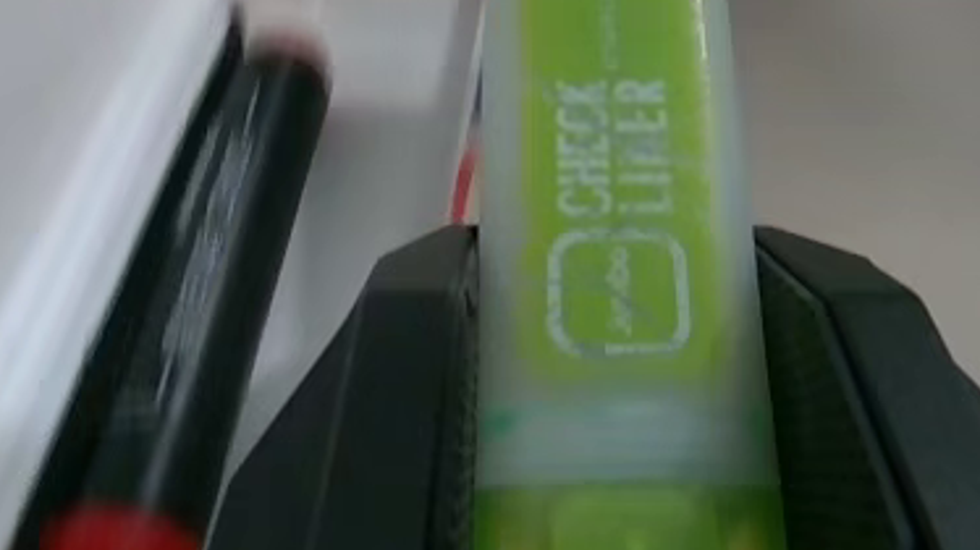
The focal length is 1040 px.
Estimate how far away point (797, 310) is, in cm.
7.7
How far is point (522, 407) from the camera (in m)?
0.079
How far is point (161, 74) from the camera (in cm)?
17.4
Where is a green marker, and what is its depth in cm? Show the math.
Pixel: (617, 218)
Edges: (480, 307), (758, 307)
Size in the image = 758 - 480 = 278 px
Real size ≈ 2.2 cm
Depth = focal length * real size / size in the image = 1040 * 2.2 / 278 = 8.2 cm
